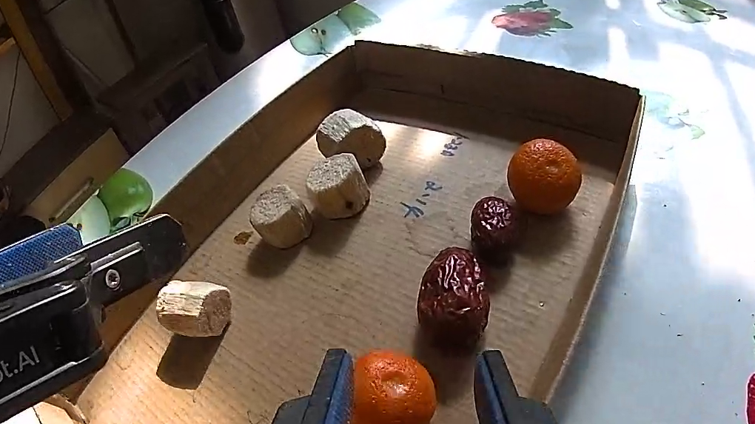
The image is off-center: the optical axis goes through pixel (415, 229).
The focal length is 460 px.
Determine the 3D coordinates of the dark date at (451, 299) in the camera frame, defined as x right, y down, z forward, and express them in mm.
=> (15, 20, 162)
